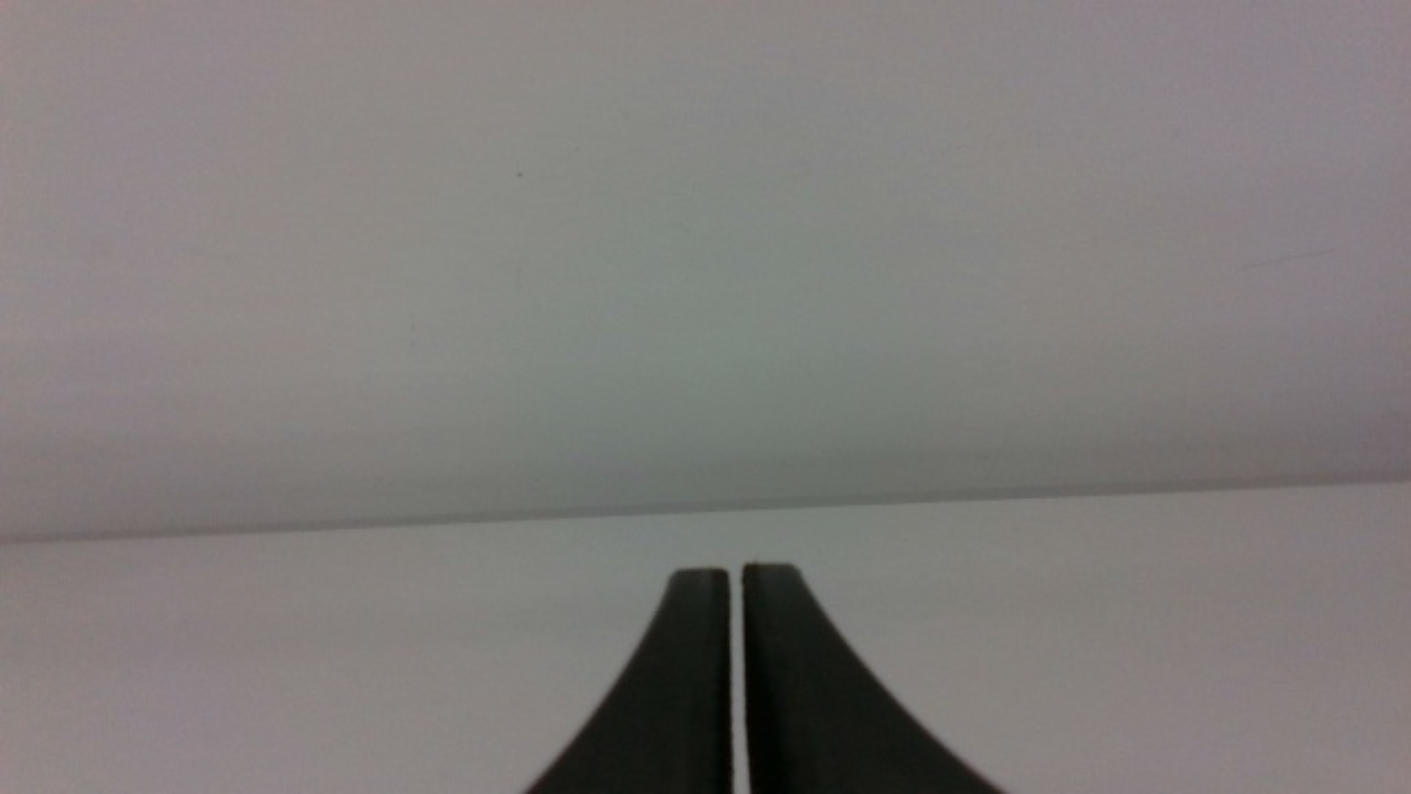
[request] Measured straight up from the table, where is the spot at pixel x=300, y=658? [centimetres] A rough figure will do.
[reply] 0
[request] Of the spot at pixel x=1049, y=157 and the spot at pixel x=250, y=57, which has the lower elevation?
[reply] spot at pixel x=1049, y=157
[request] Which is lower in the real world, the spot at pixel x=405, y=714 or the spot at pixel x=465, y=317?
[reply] spot at pixel x=405, y=714
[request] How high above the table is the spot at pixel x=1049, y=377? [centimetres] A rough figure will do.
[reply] 6
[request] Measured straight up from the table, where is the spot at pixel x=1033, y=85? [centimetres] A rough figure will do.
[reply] 24
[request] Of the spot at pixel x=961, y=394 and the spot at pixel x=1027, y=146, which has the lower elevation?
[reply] spot at pixel x=961, y=394
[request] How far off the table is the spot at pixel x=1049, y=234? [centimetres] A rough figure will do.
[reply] 15
